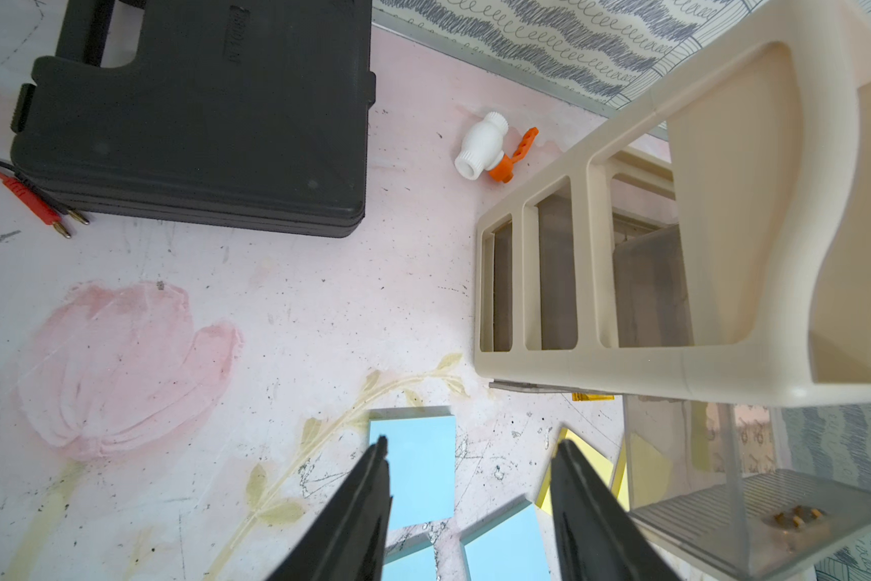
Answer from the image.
Input: What distance is the black case at (220, 132) from the robot's fingertips?
Output: 9.8 inches
Input: What distance is the white valve at (480, 155) from the robot's fingertips?
Output: 12.3 inches
